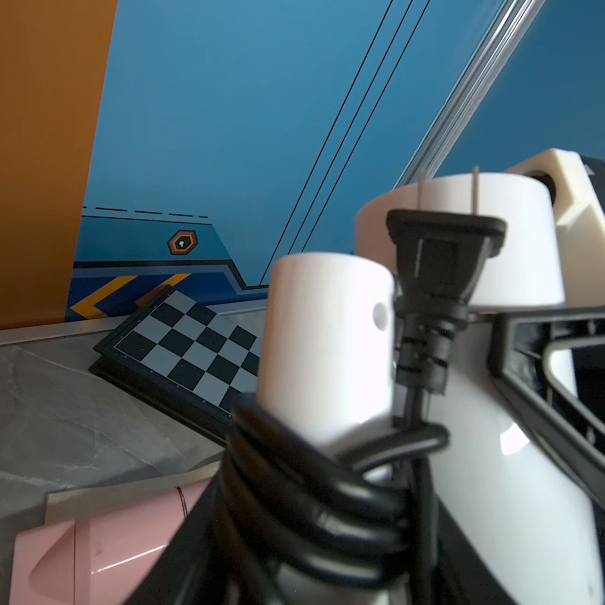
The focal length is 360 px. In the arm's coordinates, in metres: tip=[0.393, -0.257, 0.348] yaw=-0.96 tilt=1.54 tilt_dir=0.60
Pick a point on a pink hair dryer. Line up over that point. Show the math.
Pink hair dryer: pixel (95, 553)
Going straight down, the gripper lands at: (321, 481)
Gap right in the image ≈ -0.051 m
Gap up in the image ≈ 0.086 m (measured parallel to the ground, though from here the point appears below the landing spot)
Image right, in the arm's axes = (cos(yaw), sin(yaw)) = (cos(-0.96), sin(-0.96)) = (0.574, -0.819)
Image up, in the arm's axes = (-sin(yaw), cos(yaw)) = (0.819, 0.574)
Move = gap right × image right + gap up × image up = -0.051 × (0.574, -0.819) + 0.086 × (0.819, 0.574) = (0.041, 0.091) m
Goal = tip + move = (0.393, -0.257) + (0.041, 0.091) = (0.434, -0.166) m
Distance to move = √(0.041² + 0.091²) = 0.100 m
Lined up to begin with (within 0.02 m)? 0.100 ≥ 0.02, so no
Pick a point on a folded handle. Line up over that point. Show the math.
Folded handle: pixel (329, 350)
Going straight down, the gripper lands at: (321, 481)
Gap right in the image ≈ -0.018 m (measured parallel to the ground, though from here the point appears right of the landing spot)
Gap up in the image ≈ -0.002 m
Image right, in the arm's axes = (cos(yaw), sin(yaw)) = (cos(-0.96), sin(-0.96)) = (0.574, -0.819)
Image up, in the arm's axes = (-sin(yaw), cos(yaw)) = (0.819, 0.574)
Move = gap right × image right + gap up × image up = -0.018 × (0.574, -0.819) + (-0.002) × (0.819, 0.574) = (-0.012, 0.014) m
Goal = tip + move = (0.393, -0.257) + (-0.012, 0.014) = (0.381, -0.243) m
Distance to move = √((-0.012)² + 0.014²) = 0.018 m
Lined up to begin with (within 0.02 m)? 0.018 < 0.02, so yes
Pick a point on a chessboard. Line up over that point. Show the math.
Chessboard: pixel (190, 346)
Going straight down, the gripper lands at: (321, 481)
Gap right in the image ≈ -0.053 m
Gap up in the image ≈ 0.330 m
Image right, in the arm's axes = (cos(yaw), sin(yaw)) = (cos(-0.96), sin(-0.96)) = (0.574, -0.819)
Image up, in the arm's axes = (-sin(yaw), cos(yaw)) = (0.819, 0.574)
Move = gap right × image right + gap up × image up = -0.053 × (0.574, -0.819) + 0.330 × (0.819, 0.574) = (0.240, 0.233) m
Goal = tip + move = (0.393, -0.257) + (0.240, 0.233) = (0.633, -0.024) m
Distance to move = √(0.240² + 0.233²) = 0.334 m
Lined up to begin with (within 0.02 m)? 0.334 ≥ 0.02, so no
